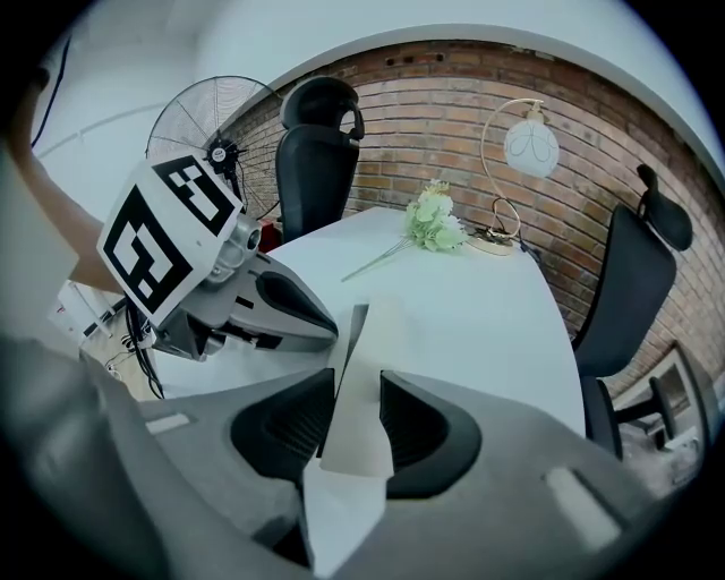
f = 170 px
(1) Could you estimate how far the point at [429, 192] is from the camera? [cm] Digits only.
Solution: 34.3
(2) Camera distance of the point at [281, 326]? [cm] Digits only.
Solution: 11.9
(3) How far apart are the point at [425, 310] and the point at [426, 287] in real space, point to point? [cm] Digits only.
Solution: 5.5
